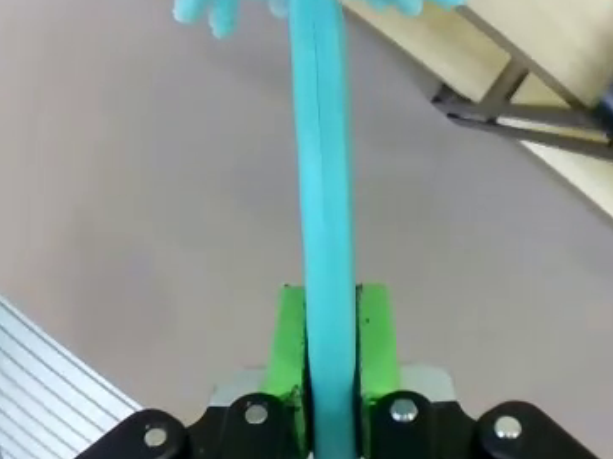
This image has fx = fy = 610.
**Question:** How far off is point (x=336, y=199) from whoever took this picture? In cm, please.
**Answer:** 11.3

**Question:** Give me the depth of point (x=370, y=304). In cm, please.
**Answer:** 13.1

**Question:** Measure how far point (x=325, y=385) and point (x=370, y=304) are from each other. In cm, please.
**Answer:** 2.3

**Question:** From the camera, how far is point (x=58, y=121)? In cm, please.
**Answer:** 52.1

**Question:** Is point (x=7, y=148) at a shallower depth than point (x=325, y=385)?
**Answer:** No.

